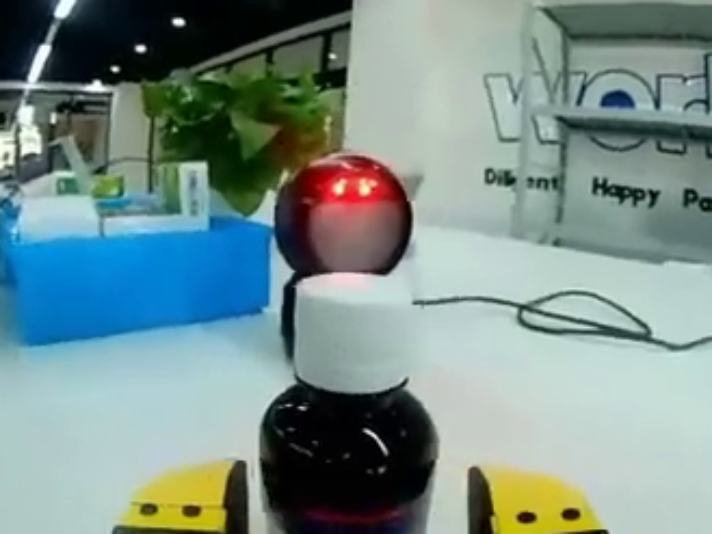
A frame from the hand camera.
Point x=581, y=429 and the medicine bottle at x=349, y=448 are 18 cm apart.
Of the medicine bottle at x=349, y=448 and point x=706, y=349, the one sitting further away is point x=706, y=349.
Point x=403, y=1 appears at a camera distance of 289 cm.
The photo places point x=267, y=81 at a depth of 64 cm.
The depth of point x=581, y=429 is 22 cm.
